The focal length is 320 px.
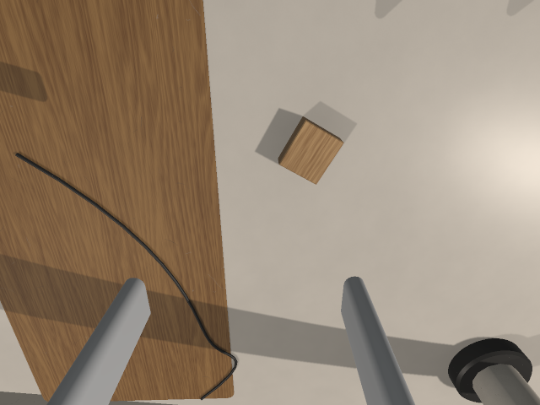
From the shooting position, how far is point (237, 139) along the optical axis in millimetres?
281

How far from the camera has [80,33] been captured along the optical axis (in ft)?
0.805

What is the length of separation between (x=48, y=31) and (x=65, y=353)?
344mm

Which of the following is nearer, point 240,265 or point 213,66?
point 213,66

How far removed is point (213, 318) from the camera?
0.362 meters

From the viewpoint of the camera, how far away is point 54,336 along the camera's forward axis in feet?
1.207

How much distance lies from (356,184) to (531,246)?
0.662 ft

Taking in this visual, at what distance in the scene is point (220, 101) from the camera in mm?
268

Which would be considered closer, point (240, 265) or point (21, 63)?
point (21, 63)

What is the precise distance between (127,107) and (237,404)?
0.386 m

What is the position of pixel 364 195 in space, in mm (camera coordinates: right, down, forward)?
(90, -7, 306)

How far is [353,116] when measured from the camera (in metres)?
0.275

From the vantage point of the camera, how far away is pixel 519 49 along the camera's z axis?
0.257 meters

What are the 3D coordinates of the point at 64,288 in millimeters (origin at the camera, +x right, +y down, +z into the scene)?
(-218, 92, 342)

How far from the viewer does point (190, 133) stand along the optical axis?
278mm

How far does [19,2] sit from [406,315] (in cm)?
45.7

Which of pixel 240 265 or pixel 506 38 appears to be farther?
pixel 240 265
